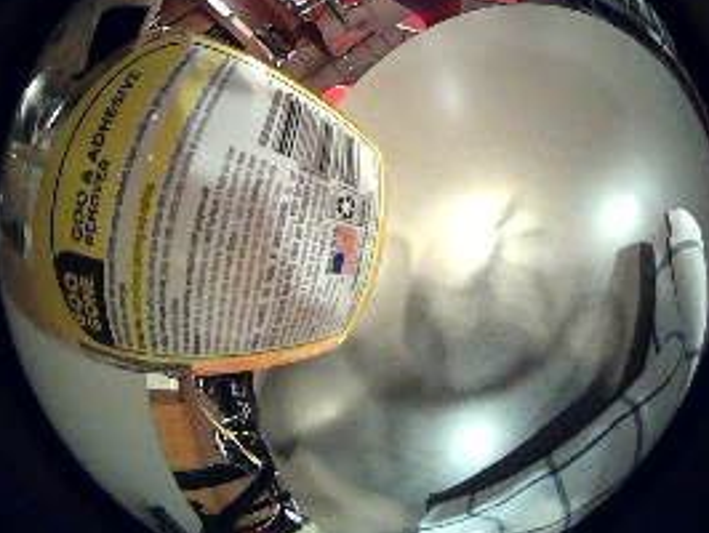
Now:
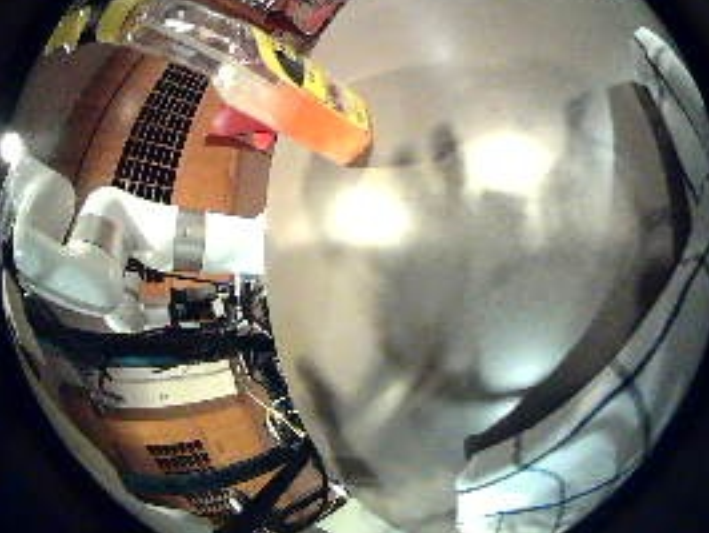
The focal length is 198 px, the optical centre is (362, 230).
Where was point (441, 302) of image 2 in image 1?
[430, 406]
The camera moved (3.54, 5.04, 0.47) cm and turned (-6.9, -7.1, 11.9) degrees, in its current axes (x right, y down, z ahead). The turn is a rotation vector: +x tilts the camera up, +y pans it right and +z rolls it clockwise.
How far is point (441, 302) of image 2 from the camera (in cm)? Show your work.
In image 1: (430, 406)
Lens distortion: too large to triangulate
Depth by eye ≈ 9.5 cm
